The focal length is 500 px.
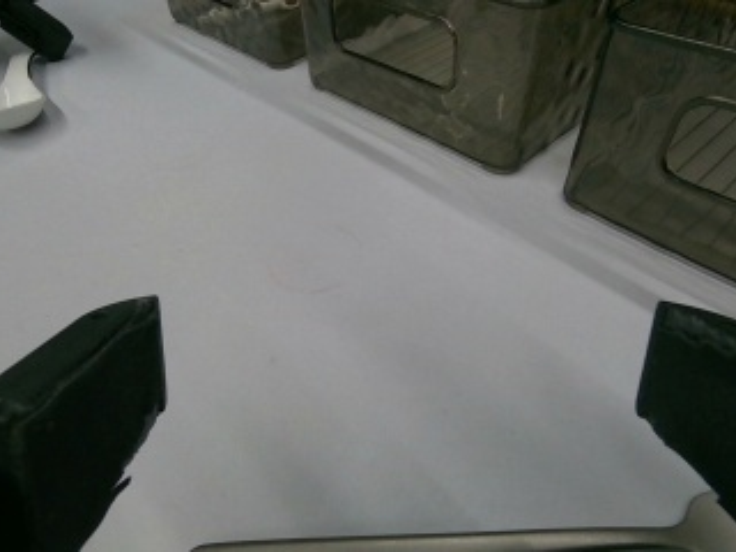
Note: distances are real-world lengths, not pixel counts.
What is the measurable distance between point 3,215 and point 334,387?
19.7 cm

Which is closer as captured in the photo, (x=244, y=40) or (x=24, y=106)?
(x=24, y=106)

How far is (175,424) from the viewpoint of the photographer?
0.517ft

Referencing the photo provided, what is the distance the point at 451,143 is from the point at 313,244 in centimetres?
8.9

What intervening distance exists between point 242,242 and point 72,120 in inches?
6.85

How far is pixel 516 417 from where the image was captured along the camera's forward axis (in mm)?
154

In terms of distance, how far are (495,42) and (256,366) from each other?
155mm

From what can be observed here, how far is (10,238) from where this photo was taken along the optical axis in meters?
0.226

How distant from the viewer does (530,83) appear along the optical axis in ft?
0.675

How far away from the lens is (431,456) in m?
0.147

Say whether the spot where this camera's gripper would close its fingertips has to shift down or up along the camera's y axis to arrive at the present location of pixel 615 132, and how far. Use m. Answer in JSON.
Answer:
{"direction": "up", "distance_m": 0.060}

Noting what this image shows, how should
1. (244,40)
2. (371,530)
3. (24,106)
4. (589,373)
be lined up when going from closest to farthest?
(371,530)
(589,373)
(24,106)
(244,40)

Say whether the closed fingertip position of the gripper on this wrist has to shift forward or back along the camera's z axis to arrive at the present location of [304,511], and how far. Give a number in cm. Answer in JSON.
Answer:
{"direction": "forward", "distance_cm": 2.5}

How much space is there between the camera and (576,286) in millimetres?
189

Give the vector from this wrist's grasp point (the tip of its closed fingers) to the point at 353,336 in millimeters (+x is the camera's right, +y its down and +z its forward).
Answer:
(-10, 15, 66)

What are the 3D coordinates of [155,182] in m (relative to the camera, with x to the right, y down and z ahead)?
(-0.108, -0.047, 0.250)

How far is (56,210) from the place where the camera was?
0.784ft

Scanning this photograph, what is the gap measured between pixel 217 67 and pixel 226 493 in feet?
0.954

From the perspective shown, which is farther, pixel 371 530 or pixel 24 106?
pixel 24 106

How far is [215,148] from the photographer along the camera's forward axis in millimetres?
269

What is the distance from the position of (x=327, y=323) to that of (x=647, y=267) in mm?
123

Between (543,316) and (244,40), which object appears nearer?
(543,316)

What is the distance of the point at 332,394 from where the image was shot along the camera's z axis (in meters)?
0.163

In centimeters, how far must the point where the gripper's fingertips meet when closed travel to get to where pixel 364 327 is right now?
6.9

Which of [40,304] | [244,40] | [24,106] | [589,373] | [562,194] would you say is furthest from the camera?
[244,40]

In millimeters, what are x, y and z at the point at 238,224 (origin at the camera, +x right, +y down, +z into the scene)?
(-59, -23, 224)

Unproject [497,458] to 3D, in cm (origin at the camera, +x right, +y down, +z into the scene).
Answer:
(3.7, 5.3, 14.6)
